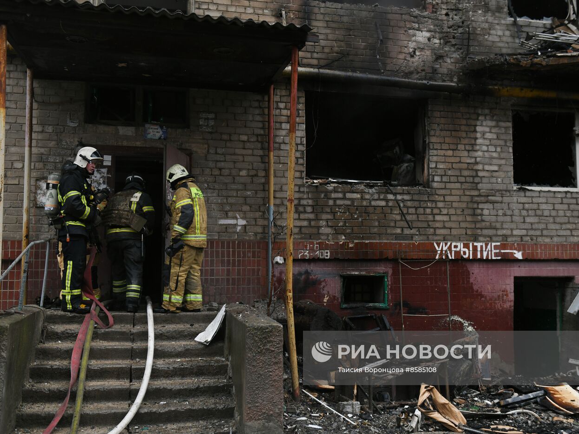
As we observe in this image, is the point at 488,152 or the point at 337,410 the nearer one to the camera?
the point at 337,410

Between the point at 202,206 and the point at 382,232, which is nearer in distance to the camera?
the point at 202,206

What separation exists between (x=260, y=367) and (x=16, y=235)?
13.5 ft

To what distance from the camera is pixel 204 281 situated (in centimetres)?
734

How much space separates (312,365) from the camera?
23.0 ft

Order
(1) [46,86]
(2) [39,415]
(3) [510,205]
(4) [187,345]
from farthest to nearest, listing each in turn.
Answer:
(3) [510,205] → (1) [46,86] → (4) [187,345] → (2) [39,415]

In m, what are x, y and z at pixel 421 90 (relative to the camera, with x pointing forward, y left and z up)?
(8.26, -2.14, 2.05)

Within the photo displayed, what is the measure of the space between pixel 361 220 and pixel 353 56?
258 cm

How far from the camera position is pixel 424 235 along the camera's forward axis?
8118 mm

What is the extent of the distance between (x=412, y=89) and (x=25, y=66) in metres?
5.63

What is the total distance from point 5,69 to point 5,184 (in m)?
2.03

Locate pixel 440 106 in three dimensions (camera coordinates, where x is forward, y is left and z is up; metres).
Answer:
(8.37, -2.48, 1.82)

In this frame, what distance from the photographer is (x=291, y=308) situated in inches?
239

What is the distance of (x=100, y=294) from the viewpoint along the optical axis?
6.92 m

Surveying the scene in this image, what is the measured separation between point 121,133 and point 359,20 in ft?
13.4

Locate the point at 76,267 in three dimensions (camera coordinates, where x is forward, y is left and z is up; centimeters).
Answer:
(597, 245, -58)

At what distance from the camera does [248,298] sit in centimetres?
749

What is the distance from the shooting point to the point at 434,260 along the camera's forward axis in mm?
8075

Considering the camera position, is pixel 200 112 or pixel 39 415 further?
pixel 200 112

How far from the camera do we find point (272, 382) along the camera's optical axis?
4.73m

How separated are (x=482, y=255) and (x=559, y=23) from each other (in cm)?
433

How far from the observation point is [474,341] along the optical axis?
7.84 m

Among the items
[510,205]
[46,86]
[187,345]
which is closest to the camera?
[187,345]
